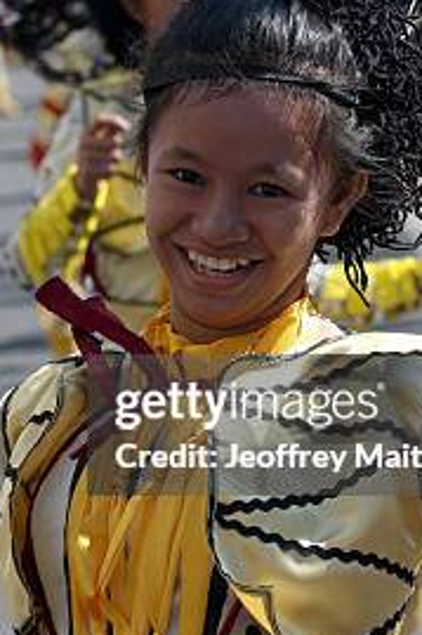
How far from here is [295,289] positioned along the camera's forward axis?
2701 millimetres

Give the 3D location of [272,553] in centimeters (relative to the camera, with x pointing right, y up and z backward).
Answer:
(5, -21, -246)

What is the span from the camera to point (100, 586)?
2.59 metres

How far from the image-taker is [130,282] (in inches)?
190

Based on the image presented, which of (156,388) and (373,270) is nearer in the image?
(156,388)

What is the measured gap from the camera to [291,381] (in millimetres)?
2500

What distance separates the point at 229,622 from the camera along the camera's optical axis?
2.57m

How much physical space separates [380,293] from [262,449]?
5.80 ft

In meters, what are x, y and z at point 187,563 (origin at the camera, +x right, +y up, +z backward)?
(-0.02, -0.23, -2.58)

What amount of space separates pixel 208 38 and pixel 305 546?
21.3 inches

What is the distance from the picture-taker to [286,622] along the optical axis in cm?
247

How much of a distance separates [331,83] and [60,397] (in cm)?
40

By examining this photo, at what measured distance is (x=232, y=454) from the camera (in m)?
2.50

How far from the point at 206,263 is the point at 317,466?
0.27 meters

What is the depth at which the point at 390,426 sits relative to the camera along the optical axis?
2430 mm

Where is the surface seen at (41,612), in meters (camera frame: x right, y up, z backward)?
(-0.16, -0.28, -2.66)

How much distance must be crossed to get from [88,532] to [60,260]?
2.01 meters

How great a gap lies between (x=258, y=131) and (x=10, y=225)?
10148 mm

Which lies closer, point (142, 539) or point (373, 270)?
point (142, 539)

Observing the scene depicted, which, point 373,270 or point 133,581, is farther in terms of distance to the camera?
point 373,270

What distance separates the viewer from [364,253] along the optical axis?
2.82m
